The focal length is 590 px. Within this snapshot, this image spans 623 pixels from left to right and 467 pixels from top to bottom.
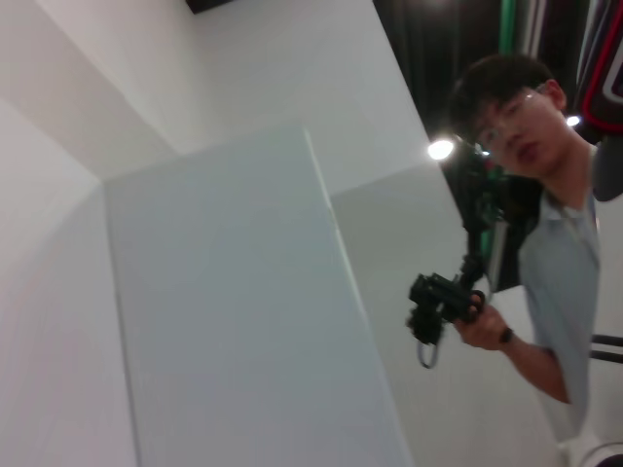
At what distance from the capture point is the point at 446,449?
1802mm

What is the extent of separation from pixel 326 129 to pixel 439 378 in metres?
1.07

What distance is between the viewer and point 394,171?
7.352ft

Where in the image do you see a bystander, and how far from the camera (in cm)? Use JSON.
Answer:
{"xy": [545, 244], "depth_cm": 109.5}

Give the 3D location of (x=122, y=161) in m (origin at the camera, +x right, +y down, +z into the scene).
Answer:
(-0.428, -0.175, 1.397)

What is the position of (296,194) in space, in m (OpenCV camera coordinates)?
(-0.015, -0.075, 1.051)

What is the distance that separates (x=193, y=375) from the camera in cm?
95.2

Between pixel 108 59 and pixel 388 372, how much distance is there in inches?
49.34

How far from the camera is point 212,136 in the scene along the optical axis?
2.34m

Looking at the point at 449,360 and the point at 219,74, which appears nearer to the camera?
the point at 449,360

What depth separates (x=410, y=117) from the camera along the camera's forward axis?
7.646ft

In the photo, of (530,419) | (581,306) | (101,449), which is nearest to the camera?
(101,449)

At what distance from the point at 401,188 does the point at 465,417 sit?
2.756ft

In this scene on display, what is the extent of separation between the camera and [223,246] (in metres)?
1.03

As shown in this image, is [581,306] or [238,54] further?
[238,54]

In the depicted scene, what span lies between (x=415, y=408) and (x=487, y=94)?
1.16 m

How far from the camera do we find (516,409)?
181.7 cm

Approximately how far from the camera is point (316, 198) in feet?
3.42
